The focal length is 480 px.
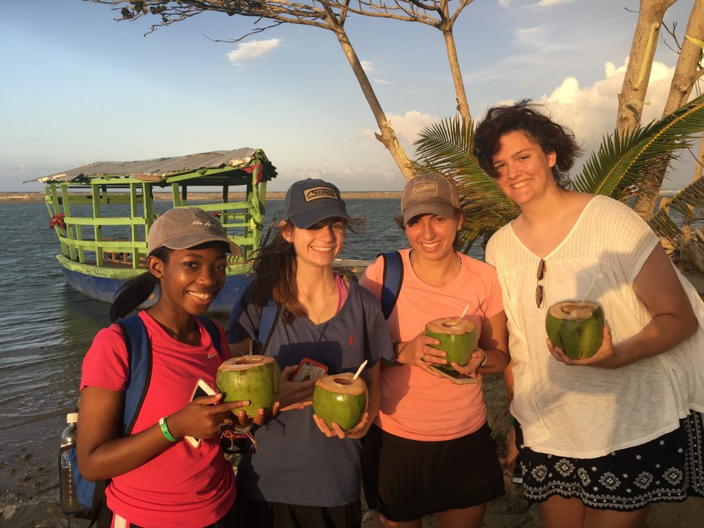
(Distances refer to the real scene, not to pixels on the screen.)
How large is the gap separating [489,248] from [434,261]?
11.8 inches

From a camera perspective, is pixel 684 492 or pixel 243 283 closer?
pixel 684 492

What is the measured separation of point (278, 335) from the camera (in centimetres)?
224

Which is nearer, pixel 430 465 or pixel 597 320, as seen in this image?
pixel 597 320

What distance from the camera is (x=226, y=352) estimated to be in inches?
92.5

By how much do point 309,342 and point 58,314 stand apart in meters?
15.7

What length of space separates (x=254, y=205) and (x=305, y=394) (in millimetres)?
11568

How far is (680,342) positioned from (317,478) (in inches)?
66.4

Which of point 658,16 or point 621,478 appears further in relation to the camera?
point 658,16

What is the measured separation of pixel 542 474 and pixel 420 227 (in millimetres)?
1329

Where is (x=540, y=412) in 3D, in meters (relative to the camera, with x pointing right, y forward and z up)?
(0.89, 2.25, -0.70)

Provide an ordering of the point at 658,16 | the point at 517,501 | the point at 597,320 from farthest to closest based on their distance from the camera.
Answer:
the point at 658,16, the point at 517,501, the point at 597,320

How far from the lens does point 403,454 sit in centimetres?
247

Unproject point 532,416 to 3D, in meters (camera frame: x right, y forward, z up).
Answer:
(0.87, 2.28, -0.73)

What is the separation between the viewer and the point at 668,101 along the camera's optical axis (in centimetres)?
581

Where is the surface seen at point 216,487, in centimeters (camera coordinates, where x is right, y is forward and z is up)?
(-58, 204, -96)

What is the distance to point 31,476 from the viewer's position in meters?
5.82

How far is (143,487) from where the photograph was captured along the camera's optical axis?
190 centimetres

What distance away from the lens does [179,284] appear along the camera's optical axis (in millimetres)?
2188

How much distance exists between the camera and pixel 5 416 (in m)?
7.71

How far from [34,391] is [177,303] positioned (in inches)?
339

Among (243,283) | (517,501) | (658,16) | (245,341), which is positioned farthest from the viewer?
(243,283)

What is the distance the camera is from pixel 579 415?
84.5 inches
